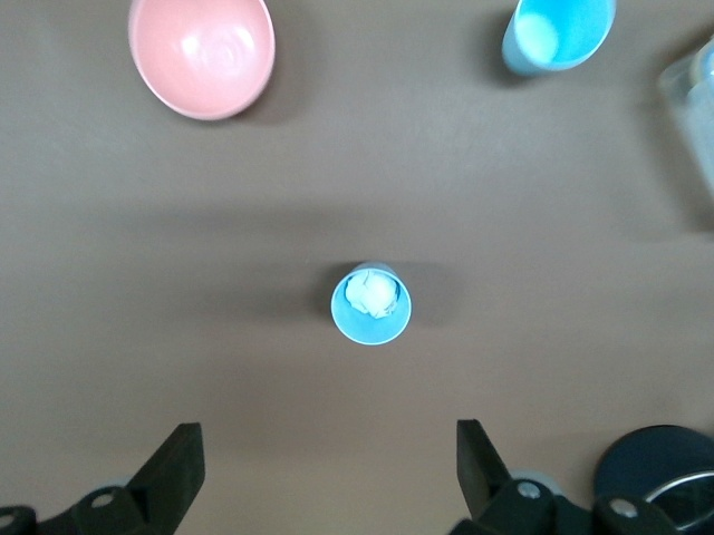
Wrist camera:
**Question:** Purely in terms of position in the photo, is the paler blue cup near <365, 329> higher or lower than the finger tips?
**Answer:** Higher

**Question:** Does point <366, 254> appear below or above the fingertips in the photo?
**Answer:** Above

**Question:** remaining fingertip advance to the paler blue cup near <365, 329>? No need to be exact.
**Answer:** About 11 in

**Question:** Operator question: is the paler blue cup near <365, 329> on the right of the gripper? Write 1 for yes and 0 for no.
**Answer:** 1

